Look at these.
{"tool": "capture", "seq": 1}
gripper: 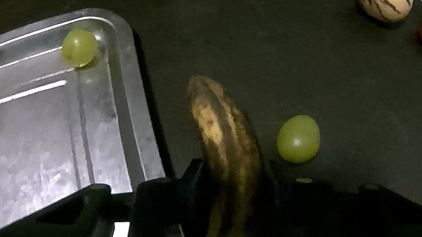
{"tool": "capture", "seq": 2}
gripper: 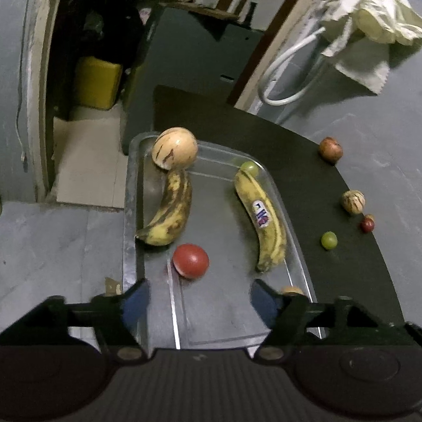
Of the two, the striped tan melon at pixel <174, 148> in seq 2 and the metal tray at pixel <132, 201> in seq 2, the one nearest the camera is the metal tray.
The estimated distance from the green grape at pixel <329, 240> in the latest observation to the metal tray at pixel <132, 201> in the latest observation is 11 inches.
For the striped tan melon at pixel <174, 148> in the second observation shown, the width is 2 inches.
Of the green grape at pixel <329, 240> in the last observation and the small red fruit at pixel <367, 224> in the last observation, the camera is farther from the small red fruit.
